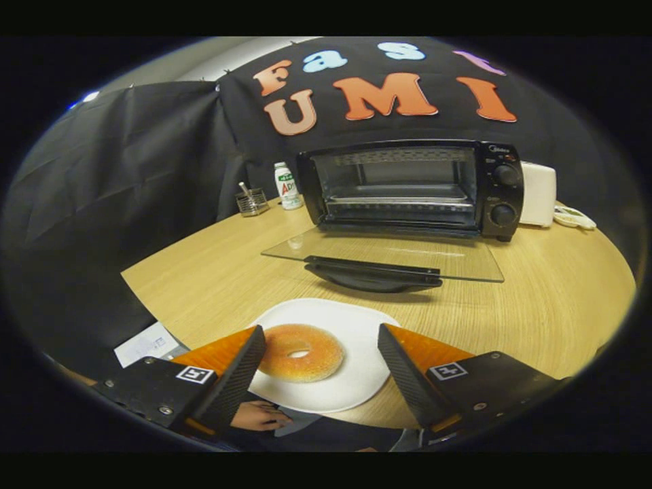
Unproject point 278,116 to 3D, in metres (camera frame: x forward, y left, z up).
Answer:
(0.931, 0.236, 0.747)

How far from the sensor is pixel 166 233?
89.5 centimetres

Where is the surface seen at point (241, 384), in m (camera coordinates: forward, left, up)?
(0.087, 0.043, -0.082)

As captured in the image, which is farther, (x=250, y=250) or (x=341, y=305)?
(x=250, y=250)

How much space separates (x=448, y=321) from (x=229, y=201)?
131.8cm

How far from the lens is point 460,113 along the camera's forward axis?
55.7cm

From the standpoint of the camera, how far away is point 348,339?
175 mm

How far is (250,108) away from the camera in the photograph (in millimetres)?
951

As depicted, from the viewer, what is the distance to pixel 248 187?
50.65 inches

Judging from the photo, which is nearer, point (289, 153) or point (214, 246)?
point (214, 246)

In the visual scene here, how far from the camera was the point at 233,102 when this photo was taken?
95.9 centimetres

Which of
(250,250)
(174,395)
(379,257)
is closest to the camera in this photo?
(174,395)

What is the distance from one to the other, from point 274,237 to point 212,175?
923 mm

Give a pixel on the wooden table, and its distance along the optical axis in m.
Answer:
(206,272), 0.399 m

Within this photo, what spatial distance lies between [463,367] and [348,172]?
0.45 metres

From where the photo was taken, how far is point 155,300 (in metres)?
0.32

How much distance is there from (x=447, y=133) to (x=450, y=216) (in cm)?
62.1

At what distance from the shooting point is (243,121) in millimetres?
1031
